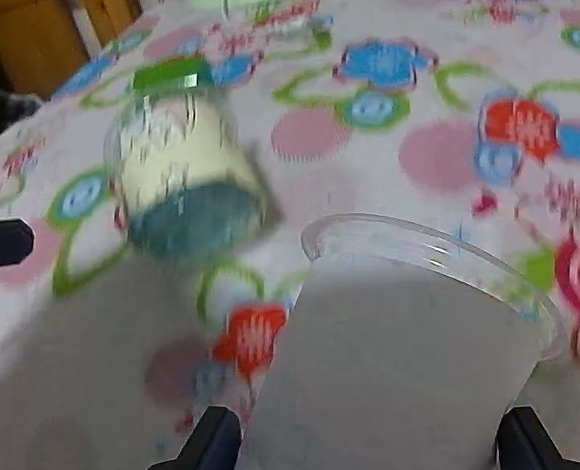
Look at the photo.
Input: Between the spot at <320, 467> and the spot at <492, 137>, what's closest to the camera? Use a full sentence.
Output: Comparing how far the spot at <320, 467> and the spot at <492, 137> are from the camera, the nearer is the spot at <320, 467>.
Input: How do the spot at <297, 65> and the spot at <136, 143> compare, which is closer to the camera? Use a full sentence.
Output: Between the spot at <297, 65> and the spot at <136, 143>, the one closer to the camera is the spot at <136, 143>.
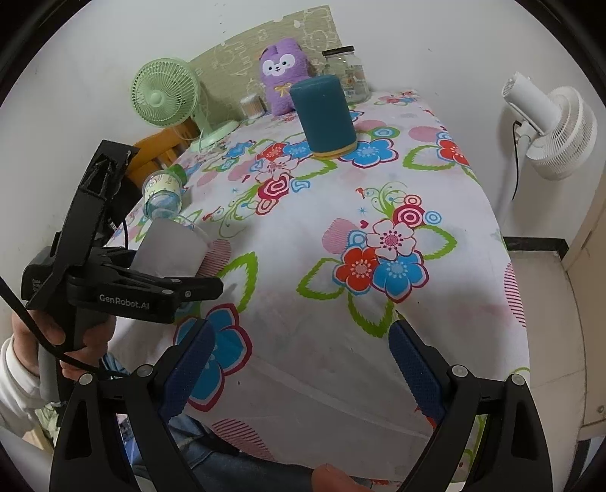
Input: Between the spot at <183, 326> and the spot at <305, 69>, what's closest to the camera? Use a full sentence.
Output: Comparing how far the spot at <183, 326> and the spot at <305, 69> are from the camera, the nearer is the spot at <183, 326>.
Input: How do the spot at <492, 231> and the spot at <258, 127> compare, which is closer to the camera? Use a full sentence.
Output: Between the spot at <492, 231> and the spot at <258, 127>, the one closer to the camera is the spot at <492, 231>.
